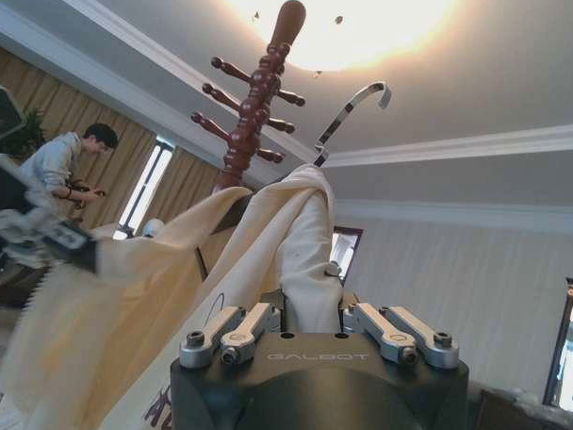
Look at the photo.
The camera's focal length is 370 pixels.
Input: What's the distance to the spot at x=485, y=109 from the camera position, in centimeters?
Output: 252.4
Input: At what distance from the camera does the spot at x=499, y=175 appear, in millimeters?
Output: 3024
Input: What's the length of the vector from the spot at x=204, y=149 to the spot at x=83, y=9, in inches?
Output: 75.6
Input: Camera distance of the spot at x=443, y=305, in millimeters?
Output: 3646
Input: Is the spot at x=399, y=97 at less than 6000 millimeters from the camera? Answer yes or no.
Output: Yes.
